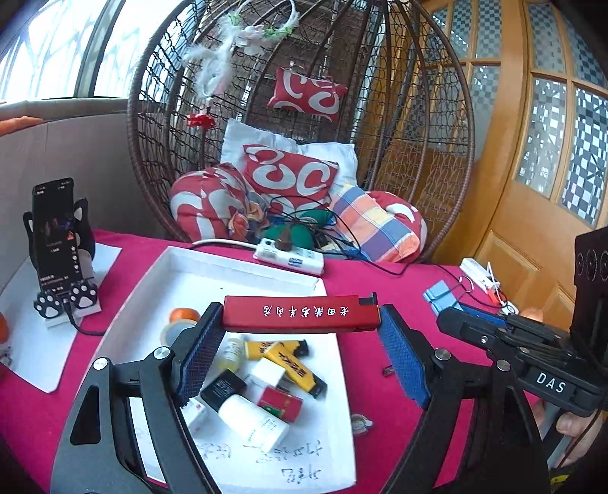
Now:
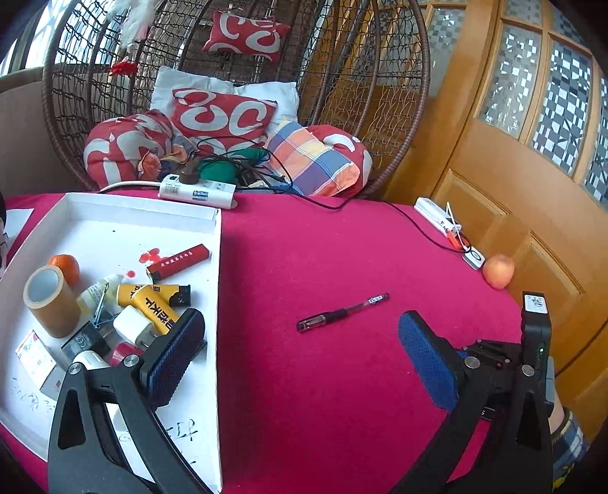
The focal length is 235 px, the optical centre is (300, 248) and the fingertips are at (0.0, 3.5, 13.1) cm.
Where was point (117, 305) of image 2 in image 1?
[248, 357]
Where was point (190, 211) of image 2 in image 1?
[292, 277]
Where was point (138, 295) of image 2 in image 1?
[271, 350]
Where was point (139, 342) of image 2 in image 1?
[277, 385]
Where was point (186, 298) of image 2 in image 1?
[305, 350]
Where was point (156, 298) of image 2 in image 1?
[286, 352]
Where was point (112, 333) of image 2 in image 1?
[251, 380]
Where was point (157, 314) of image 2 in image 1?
[289, 364]
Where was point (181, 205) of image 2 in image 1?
[281, 271]
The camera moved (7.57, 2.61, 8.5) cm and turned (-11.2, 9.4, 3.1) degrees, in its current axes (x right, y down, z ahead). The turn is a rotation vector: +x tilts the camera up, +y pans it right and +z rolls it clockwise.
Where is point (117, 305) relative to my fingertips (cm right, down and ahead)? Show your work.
Same point in image 1: (248, 357)
Lens distortion: too large to triangulate
Depth by eye ~ 16.8 cm
Right of the camera ~ -17.4 cm
Down from the camera ~ 5.5 cm
From the fingertips = (right, down, depth) - fingertips = (-17.4, 5.5, 16.8) - (0.0, 3.5, 13.1) = (-17.4, 2.0, 3.7) cm
Between the fingers? no
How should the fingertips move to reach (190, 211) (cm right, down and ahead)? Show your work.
Same point in image 1: (292, 277)
Lens distortion: too large to triangulate
Depth by eye ~ 28.1 cm
Right of the camera ~ -14.5 cm
Down from the camera ~ -4.9 cm
From the fingertips = (right, down, depth) - fingertips = (-14.5, -4.9, 28.1) - (0.0, 3.5, 13.1) = (-14.5, -8.4, 15.0) cm
Between the fingers? no
